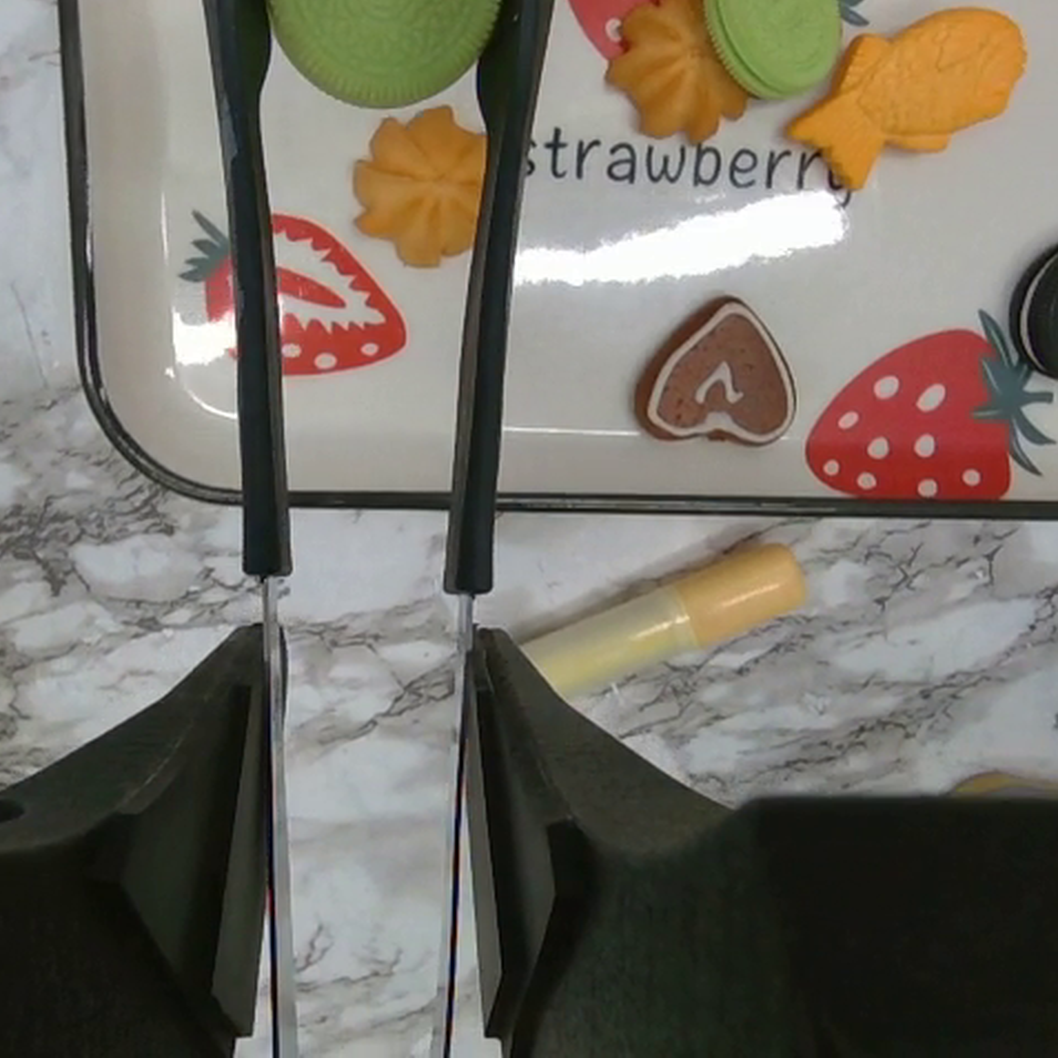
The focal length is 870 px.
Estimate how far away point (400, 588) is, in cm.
29.0
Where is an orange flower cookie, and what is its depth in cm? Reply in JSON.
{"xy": [668, 72], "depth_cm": 24.1}
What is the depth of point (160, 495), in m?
0.28
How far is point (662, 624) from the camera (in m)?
0.28
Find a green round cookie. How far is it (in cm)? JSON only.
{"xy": [378, 49], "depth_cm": 12.6}
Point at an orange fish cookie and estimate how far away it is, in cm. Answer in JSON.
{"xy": [910, 87], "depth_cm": 24.2}
